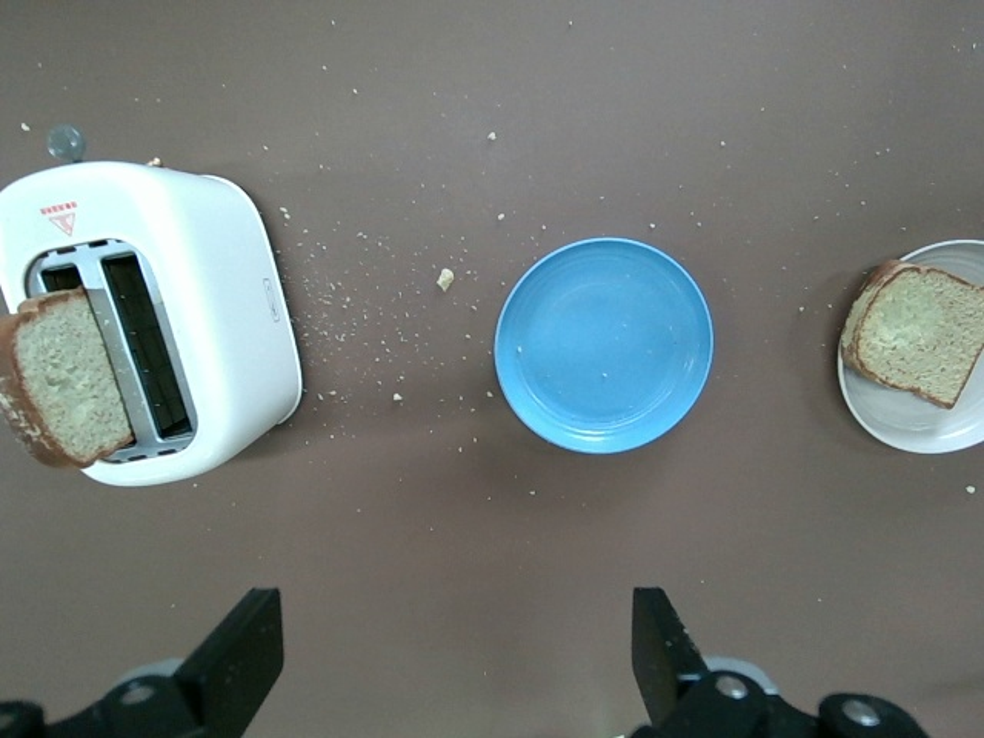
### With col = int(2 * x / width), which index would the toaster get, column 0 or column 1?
column 0

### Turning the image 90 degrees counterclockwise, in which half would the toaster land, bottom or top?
bottom

